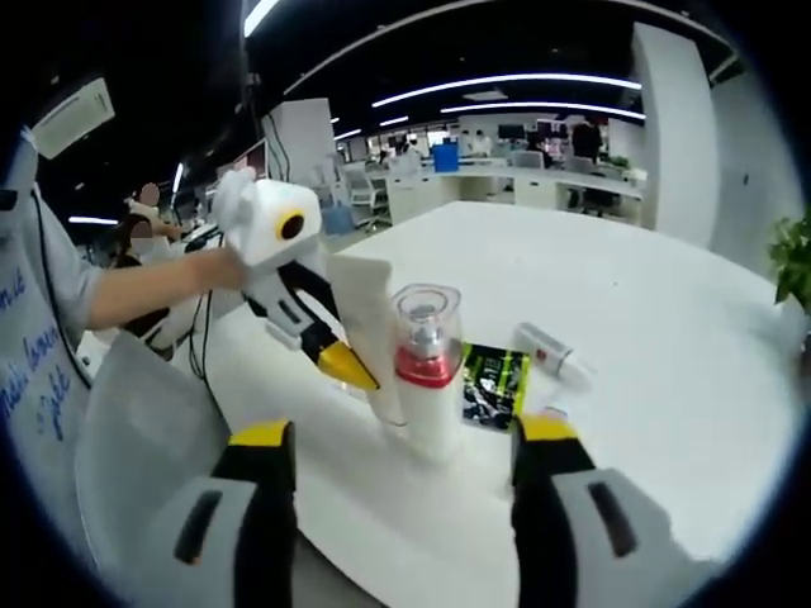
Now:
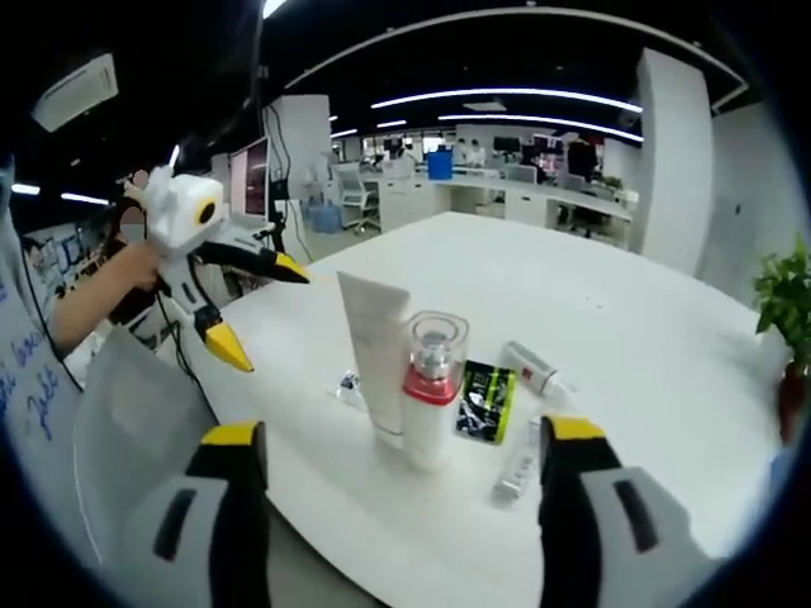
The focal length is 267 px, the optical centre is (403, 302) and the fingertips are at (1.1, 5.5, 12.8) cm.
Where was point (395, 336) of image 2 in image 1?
[384, 315]
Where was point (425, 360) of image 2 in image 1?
[414, 336]
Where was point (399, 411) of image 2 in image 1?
[398, 398]
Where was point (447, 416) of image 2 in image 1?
[450, 401]
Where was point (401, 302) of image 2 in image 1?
[384, 275]
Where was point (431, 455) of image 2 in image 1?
[434, 445]
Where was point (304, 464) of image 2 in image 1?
[310, 464]
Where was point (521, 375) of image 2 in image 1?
[535, 357]
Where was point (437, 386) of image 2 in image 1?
[432, 366]
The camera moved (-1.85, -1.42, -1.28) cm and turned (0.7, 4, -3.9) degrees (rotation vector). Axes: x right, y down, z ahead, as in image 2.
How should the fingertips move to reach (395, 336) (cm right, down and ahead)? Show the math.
In image 1: (384, 315)
Lens distortion: small
Corrected for the turn = (384, 315) rotated by (-0.7, -4, 3.9) degrees = (364, 316)
Parallax in x = 364 - 395 = -31 px
Pixels from centre = 364 - 403 = -39 px
Depth = (focal length * move right - pixels from centre * move ahead) / parallax = (267 * (-1.85) - (-39) * (-1.28)) / (-31) = (-493.95 - 49.92) / (-31) = -543.87 / (-31) = 17.5 cm
Right of the camera = (x - centre x) * depth / focal length = (395 - 403) * 17.5 / 267 = -0.5 cm
Down from the camera = (y - centre y) * depth / focal length = (336 - 302) * 17.5 / 267 = 2.2 cm
From the fingertips = (right, down, depth) - fingertips = (-0.5, 2.2, 17.5) - (1.1, 5.5, 12.8) = (-1.6, -3.3, 4.7) cm
Is that point where the fingertips would close? no
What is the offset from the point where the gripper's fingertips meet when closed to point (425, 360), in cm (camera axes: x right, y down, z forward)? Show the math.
In image 1: (414, 336)
Lens distortion: small
Corrected for the turn = (414, 336) rotated by (-0.7, -4, 3.9) degrees = (393, 339)
Parallax in x = 393 - 425 = -32 px
Pixels from centre = 393 - 403 = -10 px
Depth = (focal length * move right - pixels from centre * move ahead) / parallax = (267 * (-1.85) - (-10) * (-1.28)) / (-32) = (-493.95 - 12.8) / (-32) = -506.75 / (-32) = 15.8 cm
Right of the camera = (x - centre x) * depth / focal length = (425 - 403) * 15.8 / 267 = 1.3 cm
Down from the camera = (y - centre y) * depth / focal length = (360 - 302) * 15.8 / 267 = 3.4 cm
From the fingertips = (right, down, depth) - fingertips = (1.3, 3.4, 15.8) - (1.1, 5.5, 12.8) = (0.2, -2.1, 3.0) cm
Is that point where the fingertips would close? no
